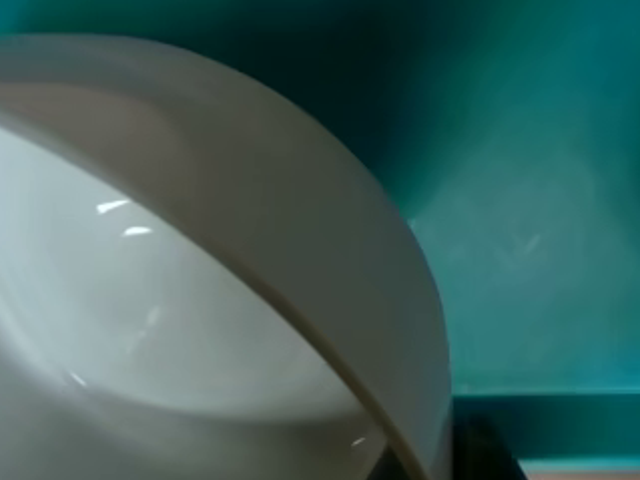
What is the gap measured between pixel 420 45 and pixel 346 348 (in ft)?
0.290

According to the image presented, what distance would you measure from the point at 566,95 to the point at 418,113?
3.3 centimetres

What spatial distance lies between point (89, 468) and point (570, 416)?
119mm

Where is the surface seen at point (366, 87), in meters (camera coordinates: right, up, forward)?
(0.011, 0.034, 0.146)

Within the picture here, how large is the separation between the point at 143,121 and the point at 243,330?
78 millimetres

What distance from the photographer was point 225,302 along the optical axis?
0.144 metres

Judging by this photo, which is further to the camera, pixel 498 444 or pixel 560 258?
pixel 560 258

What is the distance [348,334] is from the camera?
0.234 ft

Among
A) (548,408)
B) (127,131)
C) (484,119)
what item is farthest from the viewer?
(548,408)

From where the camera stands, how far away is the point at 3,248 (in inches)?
5.59

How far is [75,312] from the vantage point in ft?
0.486

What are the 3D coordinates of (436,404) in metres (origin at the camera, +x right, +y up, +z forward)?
(0.015, -0.021, 0.081)

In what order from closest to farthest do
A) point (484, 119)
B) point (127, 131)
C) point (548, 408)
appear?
point (127, 131) → point (484, 119) → point (548, 408)

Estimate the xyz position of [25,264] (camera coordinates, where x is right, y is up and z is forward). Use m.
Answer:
(-0.058, -0.004, 0.144)

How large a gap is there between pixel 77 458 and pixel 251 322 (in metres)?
0.044

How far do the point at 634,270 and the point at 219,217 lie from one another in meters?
0.121

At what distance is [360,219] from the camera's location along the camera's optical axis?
0.298 feet

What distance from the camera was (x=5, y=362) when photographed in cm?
14.6

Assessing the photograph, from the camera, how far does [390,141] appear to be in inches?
5.95

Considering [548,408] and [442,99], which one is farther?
[548,408]

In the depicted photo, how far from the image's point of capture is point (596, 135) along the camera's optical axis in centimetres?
13.7

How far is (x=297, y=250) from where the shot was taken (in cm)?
7.4
